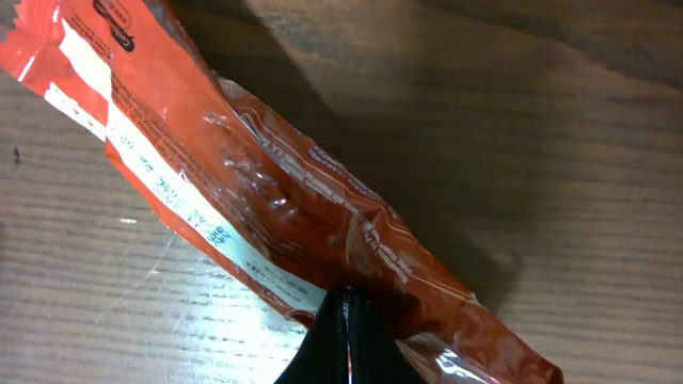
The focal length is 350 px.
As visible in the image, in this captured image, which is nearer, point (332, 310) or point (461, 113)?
point (332, 310)

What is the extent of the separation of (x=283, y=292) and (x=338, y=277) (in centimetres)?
1.7

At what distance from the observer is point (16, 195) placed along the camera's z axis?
108 mm

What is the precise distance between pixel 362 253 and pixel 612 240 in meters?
0.082

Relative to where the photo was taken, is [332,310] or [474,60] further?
[474,60]

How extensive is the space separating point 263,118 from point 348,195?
0.095 ft

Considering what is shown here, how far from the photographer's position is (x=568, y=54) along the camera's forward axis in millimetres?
101

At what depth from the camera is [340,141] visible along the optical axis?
4.11 inches

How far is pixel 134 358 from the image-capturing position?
11.4 cm

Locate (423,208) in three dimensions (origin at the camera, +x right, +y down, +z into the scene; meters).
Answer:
(0.026, 0.006, 0.107)

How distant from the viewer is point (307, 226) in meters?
0.089

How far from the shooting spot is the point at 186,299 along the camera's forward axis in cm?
11.2

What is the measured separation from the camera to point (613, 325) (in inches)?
4.36

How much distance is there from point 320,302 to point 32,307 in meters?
0.098

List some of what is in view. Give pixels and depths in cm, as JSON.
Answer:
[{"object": "red-orange snack packet", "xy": [267, 203], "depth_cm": 8.8}]

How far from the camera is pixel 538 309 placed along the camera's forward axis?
110 mm

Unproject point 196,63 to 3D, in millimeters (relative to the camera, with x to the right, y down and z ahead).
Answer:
(-34, -31, 83)
